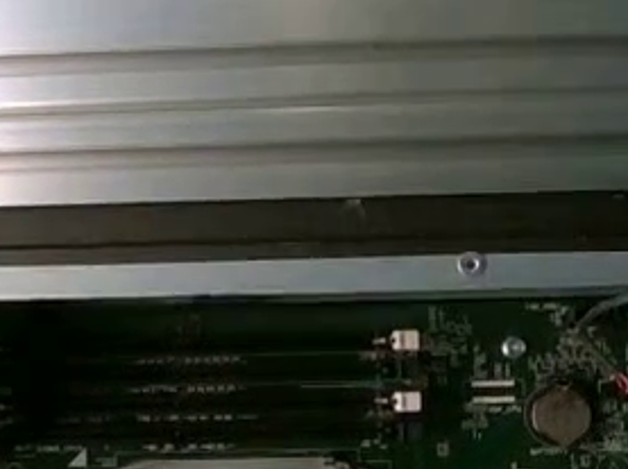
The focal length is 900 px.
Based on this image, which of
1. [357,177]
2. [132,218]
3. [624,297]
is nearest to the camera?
[132,218]

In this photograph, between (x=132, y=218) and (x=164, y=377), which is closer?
(x=132, y=218)

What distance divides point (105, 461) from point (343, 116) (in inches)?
6.25

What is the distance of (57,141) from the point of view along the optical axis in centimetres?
35.4

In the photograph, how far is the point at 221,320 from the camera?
1.049 feet

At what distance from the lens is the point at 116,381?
12.44 inches

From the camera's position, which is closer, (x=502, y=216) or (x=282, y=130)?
(x=502, y=216)

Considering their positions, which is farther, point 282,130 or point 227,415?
point 282,130

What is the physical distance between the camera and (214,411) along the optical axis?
0.31 meters

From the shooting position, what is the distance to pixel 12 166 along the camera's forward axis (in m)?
0.35

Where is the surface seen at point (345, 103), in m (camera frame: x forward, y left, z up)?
(0.357, -0.012, 0.052)

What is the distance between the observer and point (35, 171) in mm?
353

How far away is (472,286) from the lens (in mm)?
173

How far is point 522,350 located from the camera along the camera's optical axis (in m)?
0.32

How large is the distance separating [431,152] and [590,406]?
113 mm

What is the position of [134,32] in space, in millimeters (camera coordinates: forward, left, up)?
(359, 72, 81)

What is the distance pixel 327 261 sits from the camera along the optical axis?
172 millimetres

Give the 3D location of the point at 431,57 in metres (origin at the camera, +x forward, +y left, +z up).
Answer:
(0.359, -0.046, 0.070)

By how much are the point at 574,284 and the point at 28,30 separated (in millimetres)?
265

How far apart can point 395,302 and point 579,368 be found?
0.225 feet

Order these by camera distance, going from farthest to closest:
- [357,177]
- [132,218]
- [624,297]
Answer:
[357,177] > [624,297] > [132,218]

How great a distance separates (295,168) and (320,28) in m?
0.06

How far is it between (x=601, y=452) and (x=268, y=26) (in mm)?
204
